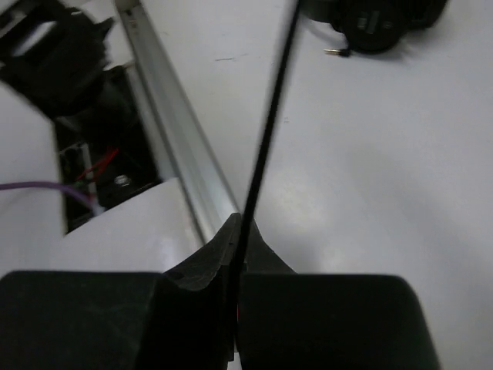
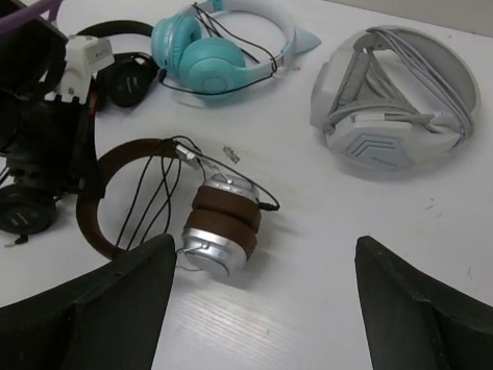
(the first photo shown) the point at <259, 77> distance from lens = 13.7 inches.
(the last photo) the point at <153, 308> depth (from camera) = 5.1 inches.
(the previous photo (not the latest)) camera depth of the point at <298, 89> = 12.9 inches.
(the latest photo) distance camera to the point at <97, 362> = 3.6 inches.
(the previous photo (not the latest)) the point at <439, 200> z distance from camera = 9.6 inches.
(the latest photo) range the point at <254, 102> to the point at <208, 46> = 3.8 inches.
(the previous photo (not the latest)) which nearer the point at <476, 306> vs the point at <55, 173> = The point at <476, 306>.
